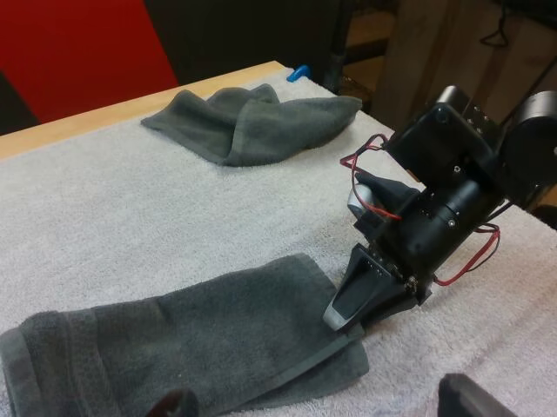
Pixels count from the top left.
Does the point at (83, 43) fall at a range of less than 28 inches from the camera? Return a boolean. false
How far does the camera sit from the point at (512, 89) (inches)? approx. 51.9 inches
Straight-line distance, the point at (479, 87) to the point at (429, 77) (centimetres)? approx. 17.1 centimetres
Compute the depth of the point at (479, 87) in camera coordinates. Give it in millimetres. approx. 1394 millimetres
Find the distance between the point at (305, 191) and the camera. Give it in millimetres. approx. 627 millimetres
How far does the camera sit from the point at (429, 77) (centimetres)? approx. 152.1 centimetres
